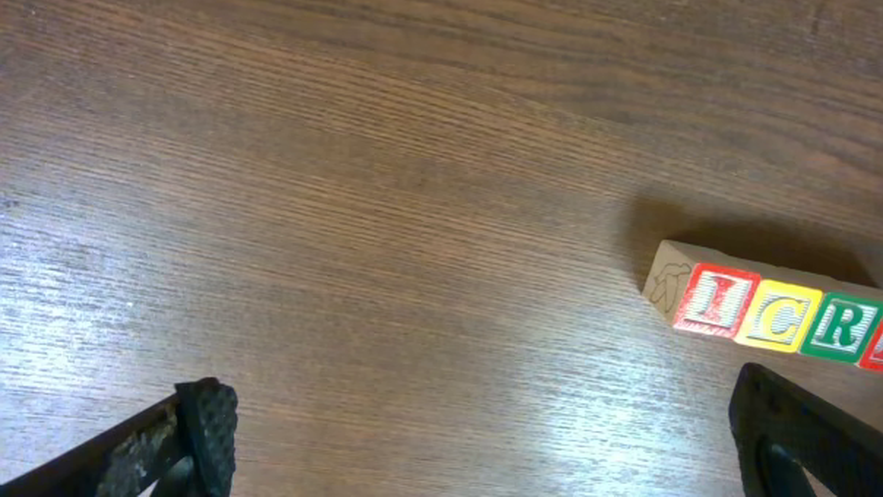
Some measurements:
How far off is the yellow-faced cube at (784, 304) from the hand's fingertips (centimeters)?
~16.7 centimeters.
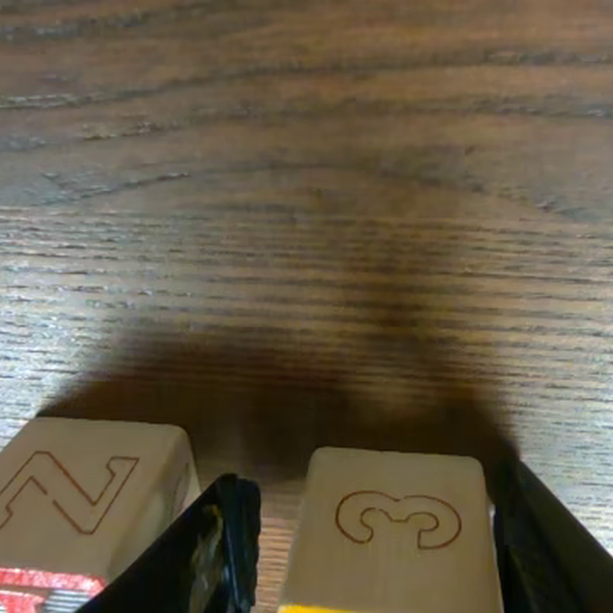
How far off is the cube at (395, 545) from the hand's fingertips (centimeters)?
~1.9 centimeters.
